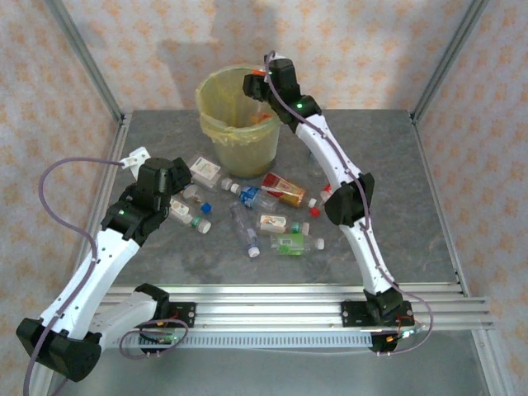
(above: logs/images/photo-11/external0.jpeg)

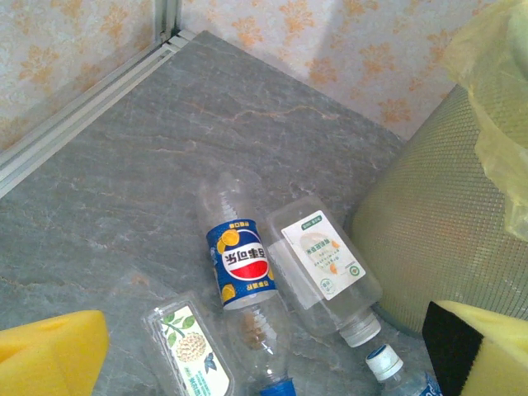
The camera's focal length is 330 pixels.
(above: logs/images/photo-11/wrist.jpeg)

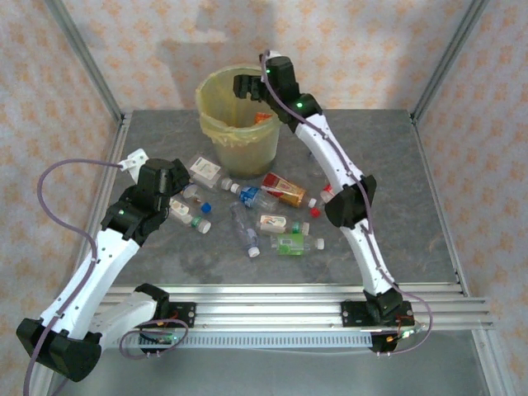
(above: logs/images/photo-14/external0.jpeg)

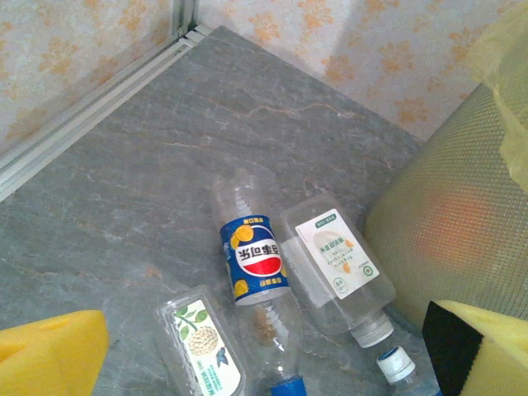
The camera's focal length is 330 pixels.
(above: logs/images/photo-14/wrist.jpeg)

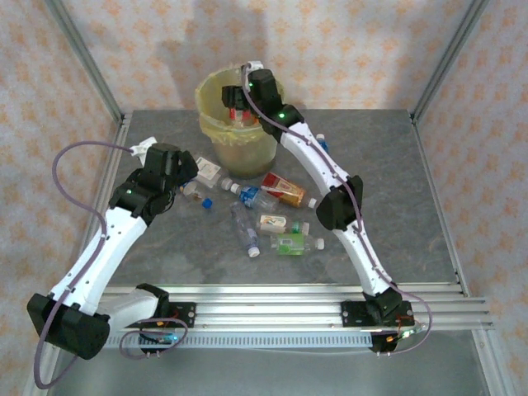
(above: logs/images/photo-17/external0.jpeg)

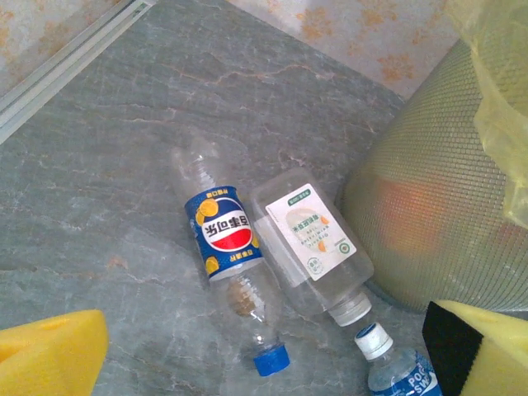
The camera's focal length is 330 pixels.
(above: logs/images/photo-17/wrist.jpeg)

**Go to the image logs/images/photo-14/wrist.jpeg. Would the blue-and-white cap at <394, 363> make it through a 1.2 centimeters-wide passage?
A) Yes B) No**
B

